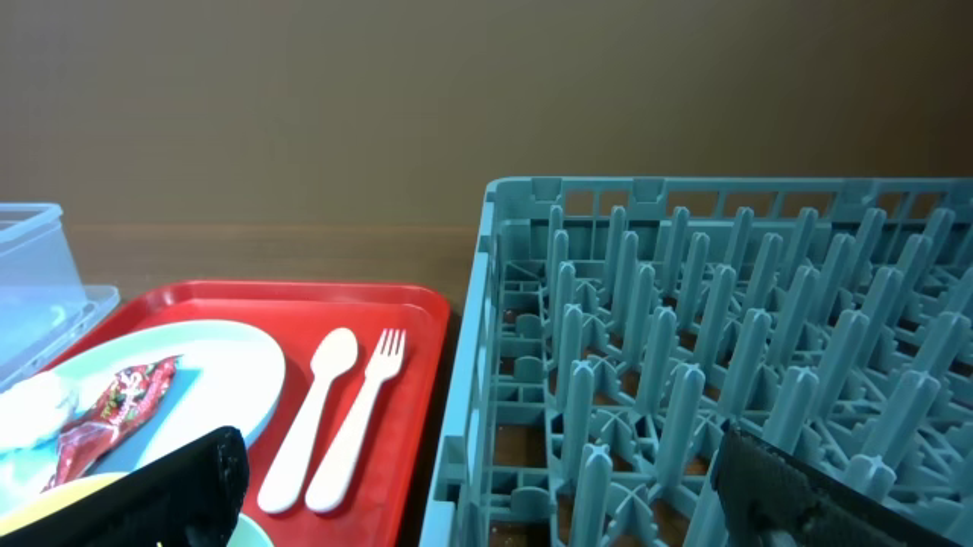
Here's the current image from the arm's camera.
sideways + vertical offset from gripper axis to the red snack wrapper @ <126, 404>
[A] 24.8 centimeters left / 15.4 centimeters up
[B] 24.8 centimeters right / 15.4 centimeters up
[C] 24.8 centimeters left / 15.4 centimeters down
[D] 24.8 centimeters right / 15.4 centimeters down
C
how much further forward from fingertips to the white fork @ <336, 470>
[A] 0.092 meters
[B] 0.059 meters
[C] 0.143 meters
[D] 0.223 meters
C
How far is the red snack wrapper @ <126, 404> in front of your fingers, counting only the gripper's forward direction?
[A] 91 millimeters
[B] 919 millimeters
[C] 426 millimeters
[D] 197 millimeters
D
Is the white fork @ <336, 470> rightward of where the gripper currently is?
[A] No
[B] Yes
A
